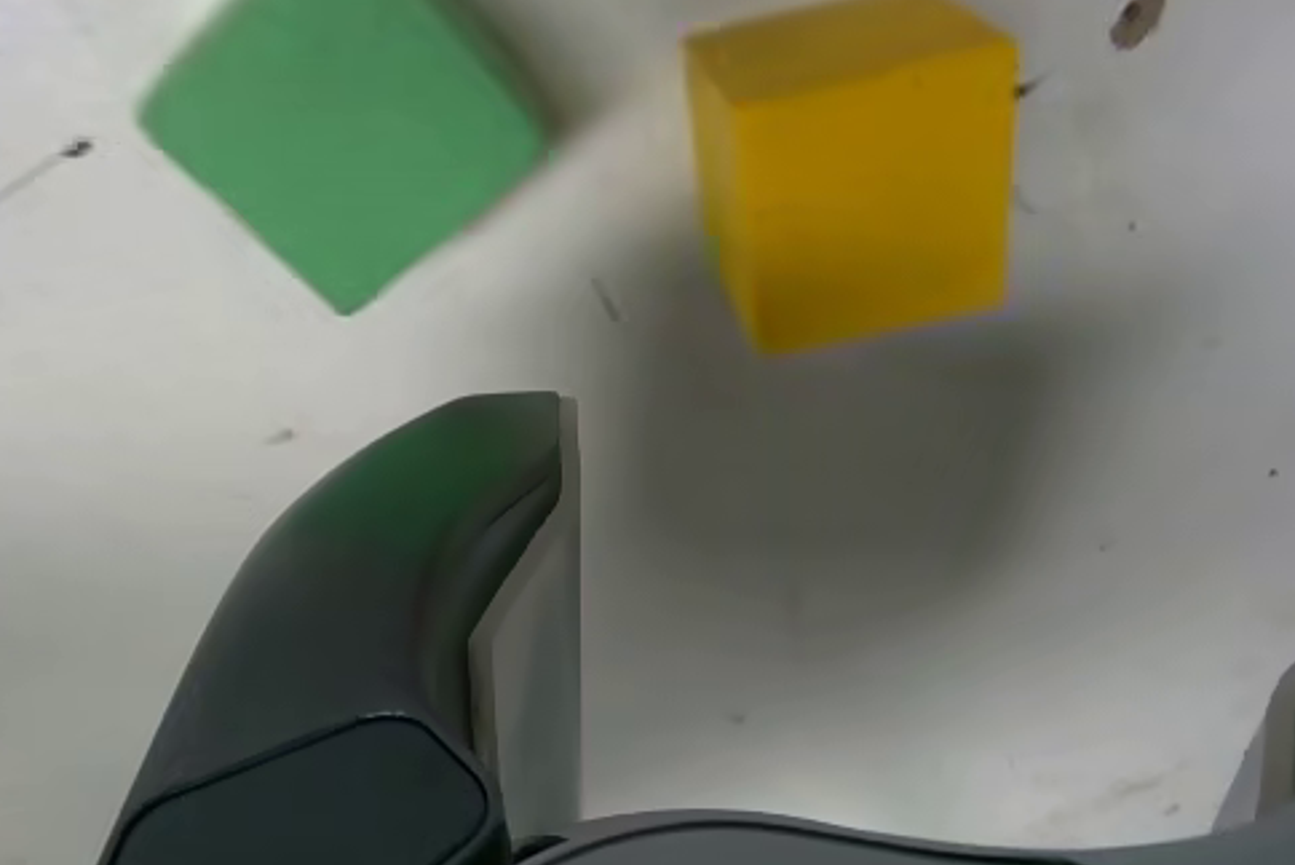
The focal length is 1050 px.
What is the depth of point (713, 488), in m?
0.232
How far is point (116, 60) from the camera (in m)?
0.169
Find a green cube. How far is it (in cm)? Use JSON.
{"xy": [343, 108], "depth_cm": 14.1}
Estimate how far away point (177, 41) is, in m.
0.168
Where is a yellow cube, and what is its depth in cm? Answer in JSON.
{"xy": [849, 119], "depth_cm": 14.7}
